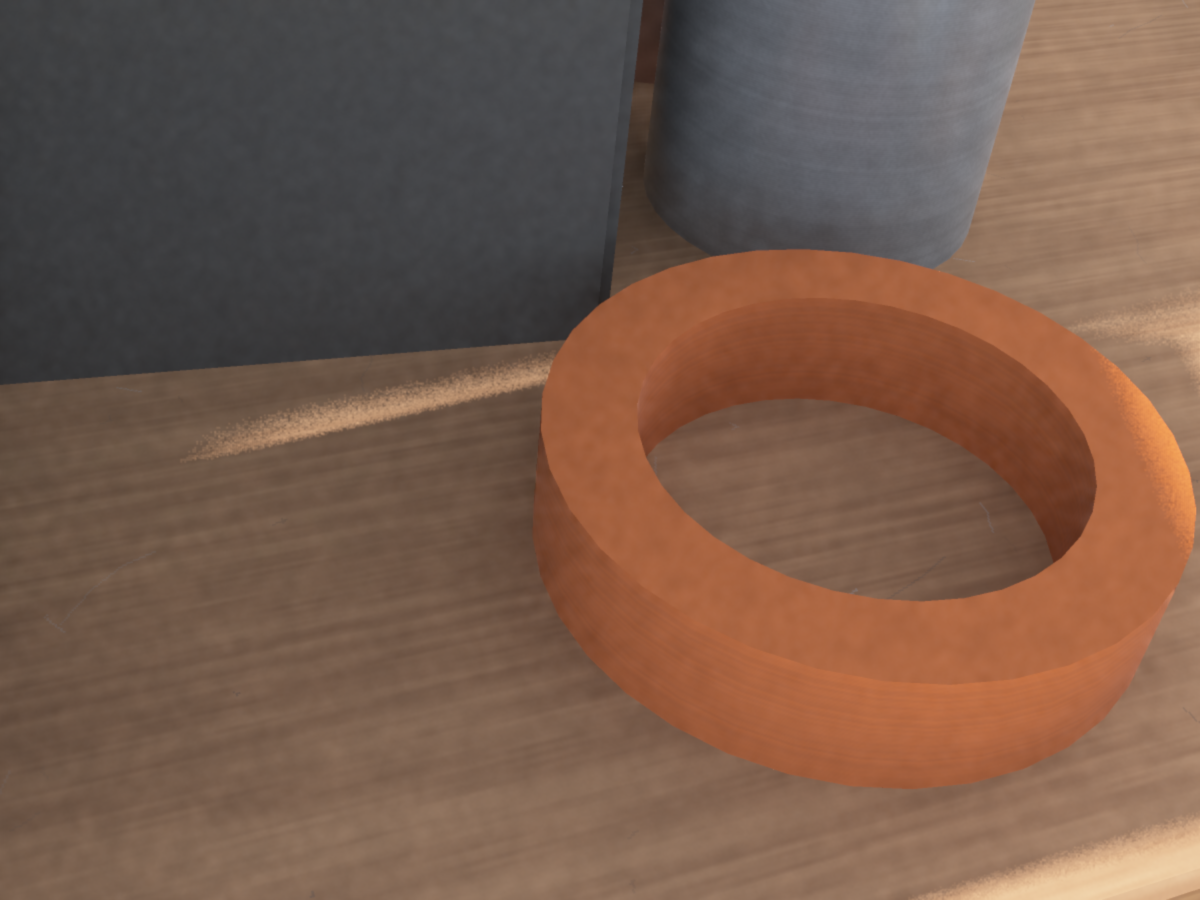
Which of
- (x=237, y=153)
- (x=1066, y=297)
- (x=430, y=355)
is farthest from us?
(x=1066, y=297)

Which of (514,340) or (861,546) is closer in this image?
(861,546)

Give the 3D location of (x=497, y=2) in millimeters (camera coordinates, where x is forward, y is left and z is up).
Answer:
(254, 17, 74)

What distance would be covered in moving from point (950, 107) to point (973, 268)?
4.5 centimetres

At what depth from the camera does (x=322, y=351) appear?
293 mm

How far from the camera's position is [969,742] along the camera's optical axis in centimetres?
22.4

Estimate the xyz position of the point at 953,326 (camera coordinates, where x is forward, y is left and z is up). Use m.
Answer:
(0.279, -0.064, 0.022)

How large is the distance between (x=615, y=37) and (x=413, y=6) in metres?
0.036

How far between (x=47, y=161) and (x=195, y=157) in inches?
0.93

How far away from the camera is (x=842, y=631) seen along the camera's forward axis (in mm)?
219

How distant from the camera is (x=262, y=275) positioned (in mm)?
278

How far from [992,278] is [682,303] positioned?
0.093 meters

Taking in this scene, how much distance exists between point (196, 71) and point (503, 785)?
12.5 cm

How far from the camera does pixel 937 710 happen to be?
0.713 feet

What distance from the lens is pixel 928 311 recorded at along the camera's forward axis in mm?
282

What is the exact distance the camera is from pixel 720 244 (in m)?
0.330

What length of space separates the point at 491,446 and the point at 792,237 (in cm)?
8.5

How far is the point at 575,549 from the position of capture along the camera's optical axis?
0.236m

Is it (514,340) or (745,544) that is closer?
(745,544)

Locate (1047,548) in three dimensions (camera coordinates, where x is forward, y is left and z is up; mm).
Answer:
(272, -79, -17)

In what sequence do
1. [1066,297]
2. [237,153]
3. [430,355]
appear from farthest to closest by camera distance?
[1066,297] → [430,355] → [237,153]

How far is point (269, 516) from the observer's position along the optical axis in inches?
10.27
